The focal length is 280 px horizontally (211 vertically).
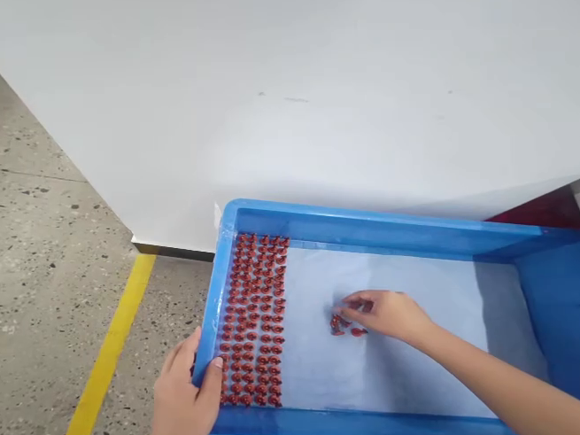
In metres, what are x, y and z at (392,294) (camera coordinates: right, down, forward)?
(0.145, 0.145, 0.401)

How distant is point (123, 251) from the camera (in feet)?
3.121

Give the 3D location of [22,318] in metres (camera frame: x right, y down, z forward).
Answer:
(-0.933, 0.449, 0.769)

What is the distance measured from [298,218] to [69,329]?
3.077 ft

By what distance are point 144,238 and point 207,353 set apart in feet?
2.302

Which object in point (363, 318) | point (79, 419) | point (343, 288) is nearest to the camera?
point (363, 318)

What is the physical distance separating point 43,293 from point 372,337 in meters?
1.095

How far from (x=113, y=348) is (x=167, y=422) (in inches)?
30.31

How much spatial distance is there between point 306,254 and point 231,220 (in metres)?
0.184

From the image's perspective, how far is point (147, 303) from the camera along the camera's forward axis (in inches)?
33.53

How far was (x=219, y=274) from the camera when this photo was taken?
1.181 ft

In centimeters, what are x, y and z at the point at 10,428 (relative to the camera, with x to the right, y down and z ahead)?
(-86.3, 85.7, 58.1)

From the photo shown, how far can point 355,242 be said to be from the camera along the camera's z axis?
55.5cm

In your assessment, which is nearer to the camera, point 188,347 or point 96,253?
point 188,347

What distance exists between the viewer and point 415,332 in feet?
1.161

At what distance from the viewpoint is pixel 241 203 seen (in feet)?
1.432

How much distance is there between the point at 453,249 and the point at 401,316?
0.311 meters

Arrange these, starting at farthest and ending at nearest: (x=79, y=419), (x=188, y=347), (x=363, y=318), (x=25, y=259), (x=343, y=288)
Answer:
(x=25, y=259)
(x=79, y=419)
(x=343, y=288)
(x=363, y=318)
(x=188, y=347)

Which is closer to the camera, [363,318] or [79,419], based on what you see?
[363,318]

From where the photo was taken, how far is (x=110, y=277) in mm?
884

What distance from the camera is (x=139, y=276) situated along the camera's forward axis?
2.959 ft

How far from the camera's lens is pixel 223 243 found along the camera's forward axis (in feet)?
1.255

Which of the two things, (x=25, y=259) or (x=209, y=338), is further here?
(x=25, y=259)
